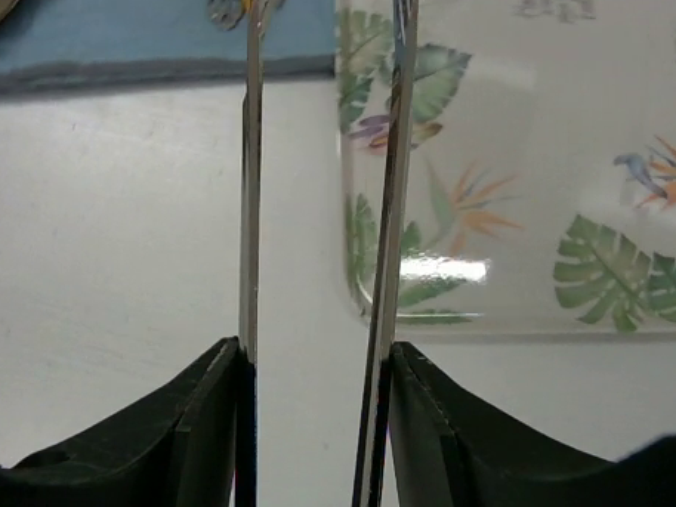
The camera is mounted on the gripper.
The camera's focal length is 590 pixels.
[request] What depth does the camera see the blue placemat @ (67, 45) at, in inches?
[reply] 15 in.
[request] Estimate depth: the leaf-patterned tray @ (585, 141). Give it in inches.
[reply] 16 in.
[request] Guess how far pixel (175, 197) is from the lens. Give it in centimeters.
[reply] 39 cm.
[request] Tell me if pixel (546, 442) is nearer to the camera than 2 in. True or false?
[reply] False.
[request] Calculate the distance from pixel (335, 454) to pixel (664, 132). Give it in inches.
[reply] 13 in.
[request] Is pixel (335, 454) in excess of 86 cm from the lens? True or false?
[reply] False.
